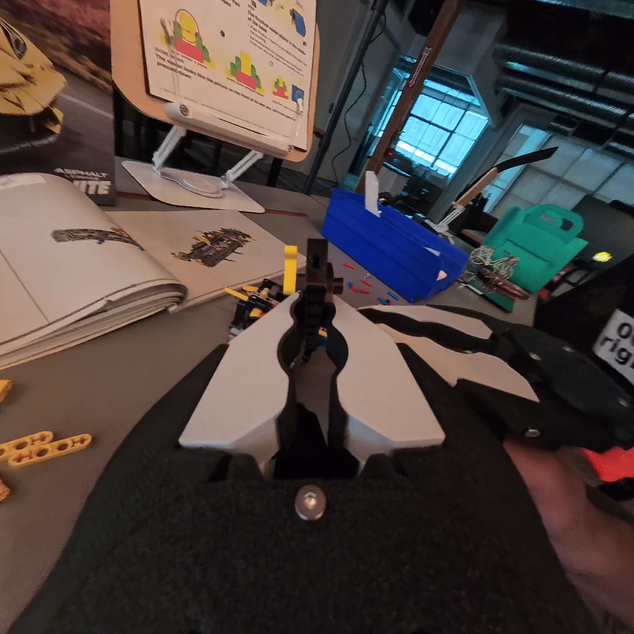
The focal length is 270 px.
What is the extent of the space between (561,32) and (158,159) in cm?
606.2

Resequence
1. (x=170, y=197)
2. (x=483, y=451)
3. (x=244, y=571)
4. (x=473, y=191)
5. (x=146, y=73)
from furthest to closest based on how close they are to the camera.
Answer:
(x=473, y=191) > (x=170, y=197) > (x=146, y=73) > (x=483, y=451) > (x=244, y=571)

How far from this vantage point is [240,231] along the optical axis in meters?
0.452

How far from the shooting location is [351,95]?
15.496 ft

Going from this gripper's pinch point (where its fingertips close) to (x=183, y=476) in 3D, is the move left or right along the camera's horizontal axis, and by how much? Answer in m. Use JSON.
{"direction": "left", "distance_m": 0.029}

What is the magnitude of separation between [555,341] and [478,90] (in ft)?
21.953

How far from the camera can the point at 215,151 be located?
4.517 feet

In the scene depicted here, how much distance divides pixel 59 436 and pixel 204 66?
458mm

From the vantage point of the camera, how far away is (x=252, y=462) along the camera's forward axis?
5.9 centimetres

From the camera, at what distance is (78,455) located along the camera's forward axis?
15.0 centimetres

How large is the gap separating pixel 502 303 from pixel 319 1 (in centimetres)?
490.2

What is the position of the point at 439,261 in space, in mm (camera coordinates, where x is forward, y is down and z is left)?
(459, -96, -211)

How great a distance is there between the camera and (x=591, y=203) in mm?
4907

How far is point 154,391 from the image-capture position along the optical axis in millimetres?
194

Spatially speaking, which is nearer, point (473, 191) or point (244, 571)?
point (244, 571)

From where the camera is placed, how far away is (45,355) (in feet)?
0.599

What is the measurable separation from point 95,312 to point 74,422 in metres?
0.083

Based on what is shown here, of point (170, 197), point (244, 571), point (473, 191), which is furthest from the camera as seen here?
point (473, 191)

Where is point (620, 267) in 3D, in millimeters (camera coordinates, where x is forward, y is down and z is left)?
(1052, -195, -1201)

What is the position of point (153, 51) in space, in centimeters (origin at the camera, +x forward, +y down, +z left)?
(31.8, -31.8, 19.5)

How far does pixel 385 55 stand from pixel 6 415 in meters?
6.629

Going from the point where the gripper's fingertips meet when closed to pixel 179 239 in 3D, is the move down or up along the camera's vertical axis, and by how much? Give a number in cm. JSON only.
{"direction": "up", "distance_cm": 8.9}

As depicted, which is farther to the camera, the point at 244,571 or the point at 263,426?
the point at 263,426

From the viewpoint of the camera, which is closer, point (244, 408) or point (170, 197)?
point (244, 408)

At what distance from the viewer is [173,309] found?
25.5 centimetres

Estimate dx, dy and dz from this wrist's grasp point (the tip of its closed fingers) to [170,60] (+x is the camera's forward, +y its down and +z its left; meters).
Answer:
(0.179, -0.305, 0.182)

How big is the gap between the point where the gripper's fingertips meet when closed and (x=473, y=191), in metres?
1.585
